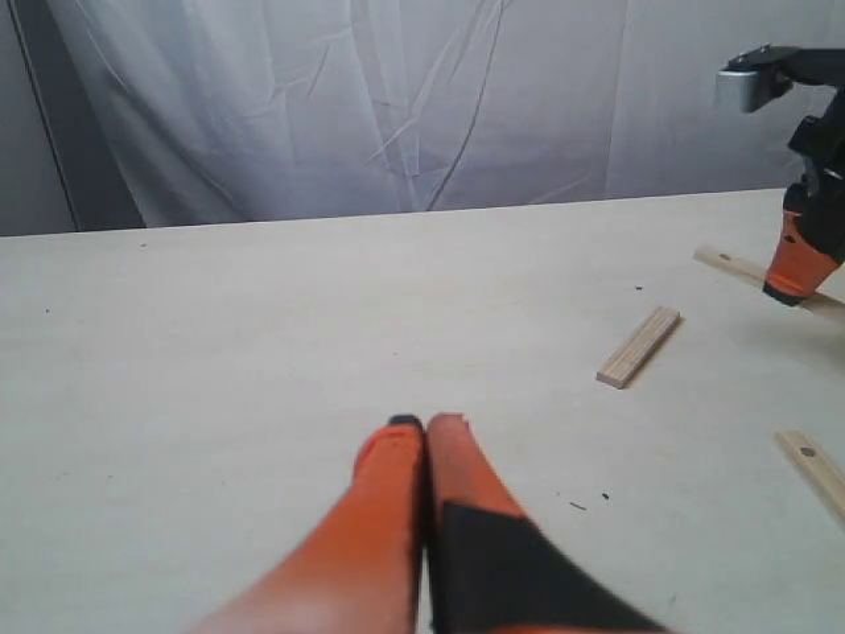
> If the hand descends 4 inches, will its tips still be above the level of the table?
Yes.
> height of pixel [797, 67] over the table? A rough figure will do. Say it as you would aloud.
Eight inches.
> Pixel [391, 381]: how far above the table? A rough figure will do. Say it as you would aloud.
Zero inches.
